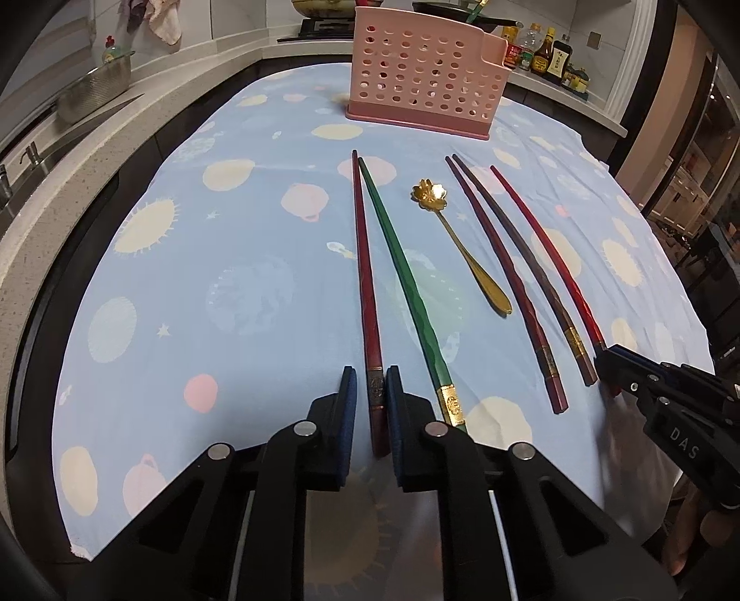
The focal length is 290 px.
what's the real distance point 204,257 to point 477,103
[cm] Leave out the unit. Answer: 33.4
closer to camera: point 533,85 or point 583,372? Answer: point 583,372
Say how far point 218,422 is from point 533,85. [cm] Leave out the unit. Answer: 103.3
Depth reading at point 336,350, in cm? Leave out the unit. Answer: 13.5
